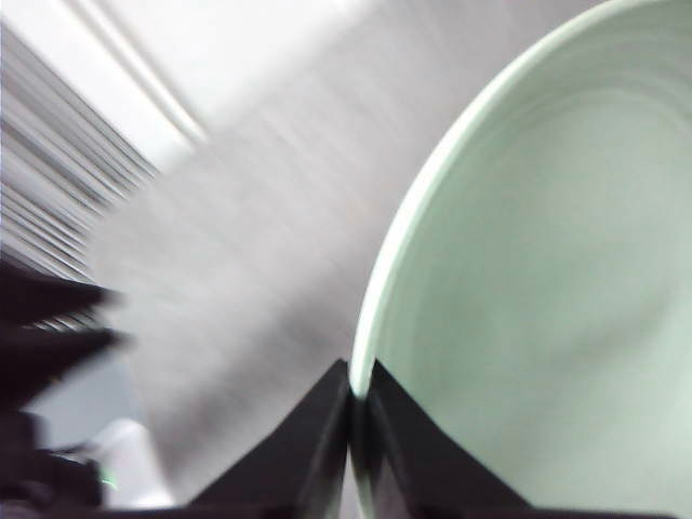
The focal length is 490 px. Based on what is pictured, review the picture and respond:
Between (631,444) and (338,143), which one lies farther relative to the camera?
(338,143)

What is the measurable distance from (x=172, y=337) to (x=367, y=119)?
1.114 feet

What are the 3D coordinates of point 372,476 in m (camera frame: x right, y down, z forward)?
(0.004, 0.046, 0.103)

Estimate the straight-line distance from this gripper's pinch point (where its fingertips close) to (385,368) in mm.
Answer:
7

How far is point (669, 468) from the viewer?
17.6cm

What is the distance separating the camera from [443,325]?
0.137 metres

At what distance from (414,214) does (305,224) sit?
45.3cm

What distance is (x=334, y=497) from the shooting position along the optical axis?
0.096m

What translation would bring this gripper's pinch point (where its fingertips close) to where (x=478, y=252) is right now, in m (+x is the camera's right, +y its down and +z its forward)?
(0.034, -0.031, 0.014)

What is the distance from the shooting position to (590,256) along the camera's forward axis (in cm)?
15.7

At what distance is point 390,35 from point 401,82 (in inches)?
4.00

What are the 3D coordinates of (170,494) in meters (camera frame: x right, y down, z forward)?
(-0.166, 0.213, 0.441)

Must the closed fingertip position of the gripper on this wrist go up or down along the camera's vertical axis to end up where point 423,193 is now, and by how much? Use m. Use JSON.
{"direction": "up", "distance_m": 0.043}

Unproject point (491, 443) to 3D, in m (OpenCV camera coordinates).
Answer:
(0.044, 0.060, 0.158)

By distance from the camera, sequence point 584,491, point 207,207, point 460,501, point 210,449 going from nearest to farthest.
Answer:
point 460,501
point 584,491
point 210,449
point 207,207

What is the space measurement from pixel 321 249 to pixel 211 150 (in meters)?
0.266

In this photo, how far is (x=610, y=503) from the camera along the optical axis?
0.173m

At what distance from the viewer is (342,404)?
0.098 metres

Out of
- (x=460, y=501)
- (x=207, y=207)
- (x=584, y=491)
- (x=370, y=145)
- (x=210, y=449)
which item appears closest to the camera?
(x=460, y=501)

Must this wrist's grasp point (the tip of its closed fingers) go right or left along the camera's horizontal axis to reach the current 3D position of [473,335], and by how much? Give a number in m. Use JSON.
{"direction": "right", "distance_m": 0.034}

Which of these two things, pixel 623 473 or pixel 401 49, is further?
pixel 401 49

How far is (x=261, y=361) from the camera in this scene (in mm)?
477

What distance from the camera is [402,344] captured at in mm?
127

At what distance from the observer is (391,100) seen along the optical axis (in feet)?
1.960

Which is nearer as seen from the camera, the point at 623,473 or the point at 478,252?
the point at 478,252

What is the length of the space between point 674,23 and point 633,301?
91mm

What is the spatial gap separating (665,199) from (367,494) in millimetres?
133
